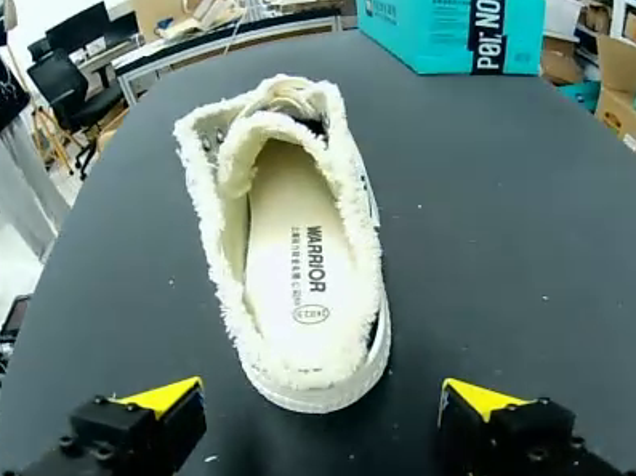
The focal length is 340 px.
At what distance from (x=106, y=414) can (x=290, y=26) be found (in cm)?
142.0

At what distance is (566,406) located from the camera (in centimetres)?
12.3

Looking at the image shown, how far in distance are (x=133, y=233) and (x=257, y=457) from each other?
0.703 feet

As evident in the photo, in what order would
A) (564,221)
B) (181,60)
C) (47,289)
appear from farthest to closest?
(181,60)
(47,289)
(564,221)

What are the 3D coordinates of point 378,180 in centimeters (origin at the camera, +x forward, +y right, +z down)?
(26.2, 4.8, -4.6)

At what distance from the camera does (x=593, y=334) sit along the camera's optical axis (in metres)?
0.145

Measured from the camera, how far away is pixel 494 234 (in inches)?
8.19

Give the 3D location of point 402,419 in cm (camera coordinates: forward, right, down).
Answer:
(13.8, 4.0, 8.5)

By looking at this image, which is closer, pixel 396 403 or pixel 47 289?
pixel 396 403

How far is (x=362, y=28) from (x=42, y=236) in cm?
179.3

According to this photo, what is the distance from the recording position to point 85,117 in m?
1.769

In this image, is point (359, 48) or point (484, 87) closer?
point (484, 87)

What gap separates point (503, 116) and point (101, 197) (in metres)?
0.461

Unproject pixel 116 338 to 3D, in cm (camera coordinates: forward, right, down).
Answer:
(18.9, -13.6, 6.6)

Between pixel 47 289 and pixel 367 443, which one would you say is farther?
pixel 47 289

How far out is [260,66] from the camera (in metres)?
0.532

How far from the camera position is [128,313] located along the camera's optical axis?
203 mm

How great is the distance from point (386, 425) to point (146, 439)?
0.369ft

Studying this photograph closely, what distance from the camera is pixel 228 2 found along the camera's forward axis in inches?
47.19

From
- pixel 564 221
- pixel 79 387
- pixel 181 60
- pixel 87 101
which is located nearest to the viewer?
pixel 79 387

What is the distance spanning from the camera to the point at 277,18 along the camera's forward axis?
3.729ft

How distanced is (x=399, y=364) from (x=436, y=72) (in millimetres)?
411

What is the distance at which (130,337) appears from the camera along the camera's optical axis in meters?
0.189
